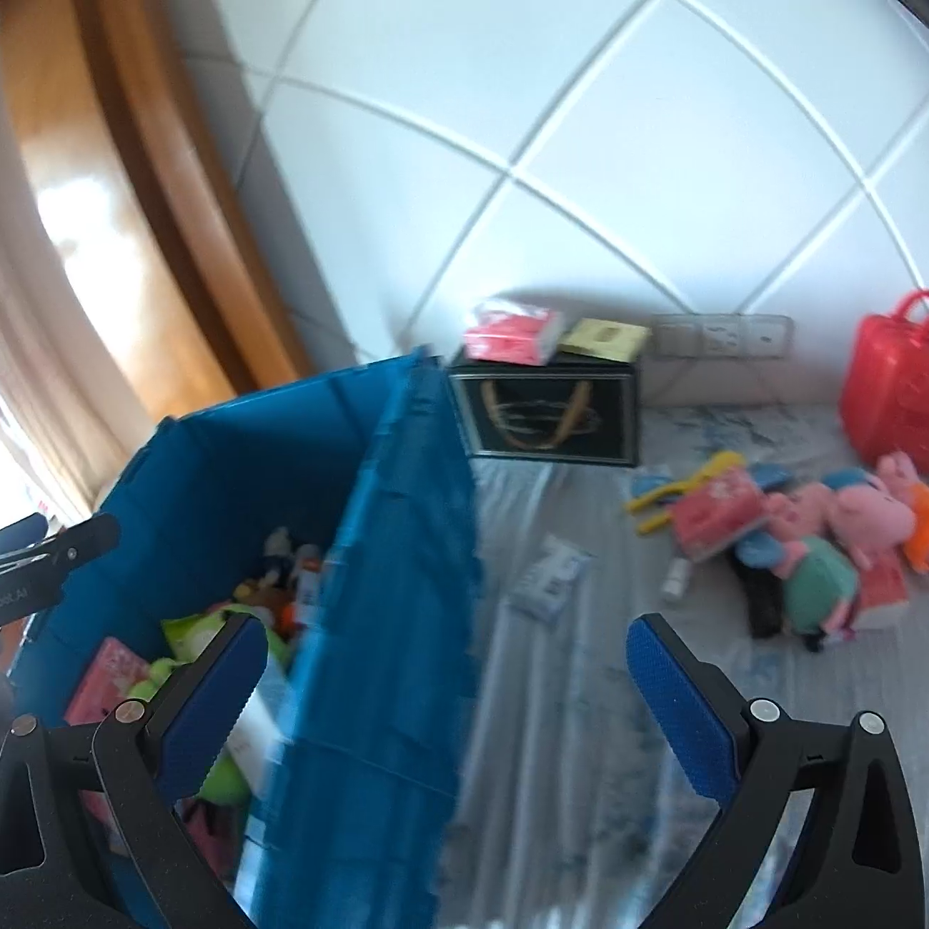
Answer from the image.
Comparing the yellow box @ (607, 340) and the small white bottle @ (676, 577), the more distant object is the yellow box.
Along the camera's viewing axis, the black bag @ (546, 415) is 635 mm out.
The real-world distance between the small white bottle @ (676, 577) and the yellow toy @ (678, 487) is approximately 148 mm.
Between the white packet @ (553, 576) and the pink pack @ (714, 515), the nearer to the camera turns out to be the pink pack.
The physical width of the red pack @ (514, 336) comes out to 132 mm.
